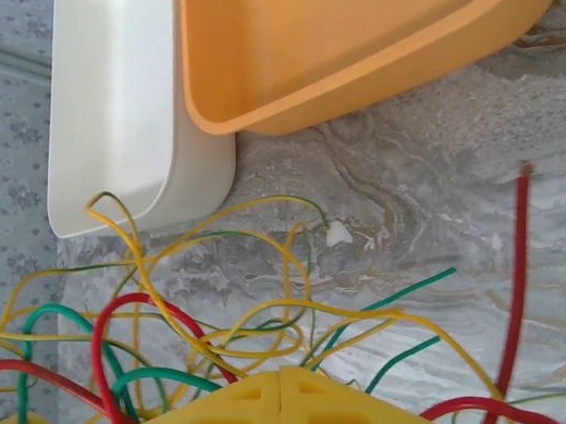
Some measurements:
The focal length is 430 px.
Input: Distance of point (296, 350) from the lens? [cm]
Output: 31.4 cm
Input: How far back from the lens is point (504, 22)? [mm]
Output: 197 mm
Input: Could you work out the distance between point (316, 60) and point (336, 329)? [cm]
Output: 19.9 cm
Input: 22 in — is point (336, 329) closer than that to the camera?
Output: yes
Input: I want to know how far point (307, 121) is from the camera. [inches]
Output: 11.6 in
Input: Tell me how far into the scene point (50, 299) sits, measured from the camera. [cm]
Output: 69.1 cm
